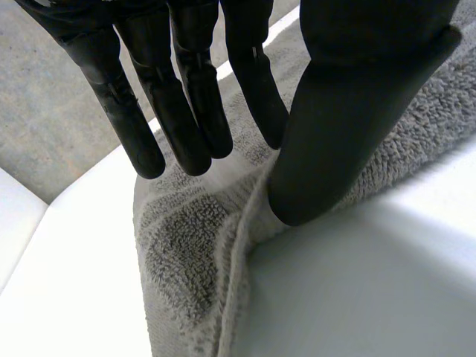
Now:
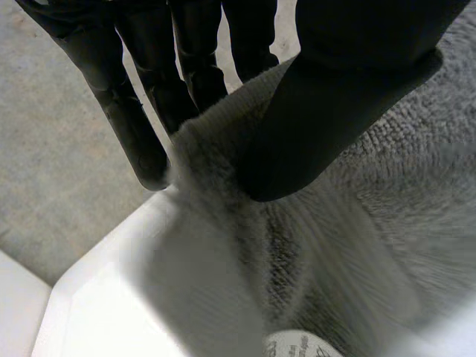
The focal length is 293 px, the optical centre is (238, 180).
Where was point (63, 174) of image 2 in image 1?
[56, 88]
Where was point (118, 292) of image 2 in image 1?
[106, 203]
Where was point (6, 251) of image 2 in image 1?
[1, 165]
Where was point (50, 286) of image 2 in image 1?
[47, 204]
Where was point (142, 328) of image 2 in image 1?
[122, 230]
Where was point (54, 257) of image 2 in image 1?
[51, 176]
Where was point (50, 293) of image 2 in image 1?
[46, 210]
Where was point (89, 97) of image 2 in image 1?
hidden
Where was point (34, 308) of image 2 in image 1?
[28, 220]
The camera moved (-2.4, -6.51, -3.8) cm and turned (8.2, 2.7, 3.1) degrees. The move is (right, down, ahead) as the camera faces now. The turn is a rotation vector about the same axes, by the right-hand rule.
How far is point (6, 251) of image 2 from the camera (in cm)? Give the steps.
Match in image 1: (1, 165)
Lens distortion: small
Without the rotation = (1, 165) rotated by (-8.2, -2.7, -3.1) degrees = (-24, 221)
Shift in x = -24 − 6 = -30 px
Pixels from centre = -24 − 238 = -262 px
Depth = (focal length × move right − pixels from centre × move ahead) ÷ shift = (293 × (-2.4) − (-262) × (-3.8)) ÷ (-30) = (-703.2 − 995.6) ÷ (-30) = -1698.8 ÷ (-30) = 56.6 cm
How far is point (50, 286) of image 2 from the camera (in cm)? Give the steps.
Match in image 1: (47, 204)
Lens distortion: small
Without the rotation = (47, 204) rotated by (-8.2, -2.7, -3.1) degrees = (24, 260)
Shift in x = 24 − 50 = -26 px
Pixels from centre = 24 − 238 = -214 px
Depth = (focal length × move right − pixels from centre × move ahead) ÷ shift = (293 × (-2.4) − (-214) × (-3.8)) ÷ (-26) = (-703.2 − 813.2) ÷ (-26) = -1516.4 ÷ (-26) = 58.3 cm
